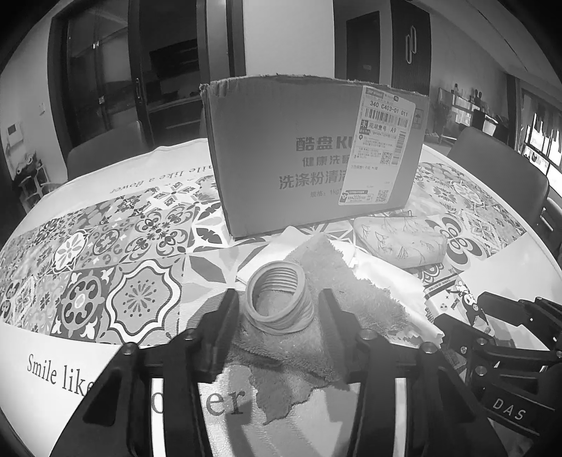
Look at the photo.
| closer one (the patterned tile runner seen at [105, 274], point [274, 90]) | Point [274, 90] |
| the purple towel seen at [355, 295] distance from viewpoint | 13.7 cm |
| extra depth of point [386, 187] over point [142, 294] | 5.2 cm |
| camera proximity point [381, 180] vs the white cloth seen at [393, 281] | The white cloth seen at [393, 281] |
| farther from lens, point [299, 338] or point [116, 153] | Point [116, 153] |
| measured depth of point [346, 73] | 259.4 cm |
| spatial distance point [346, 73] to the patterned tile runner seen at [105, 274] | 383.6 cm |
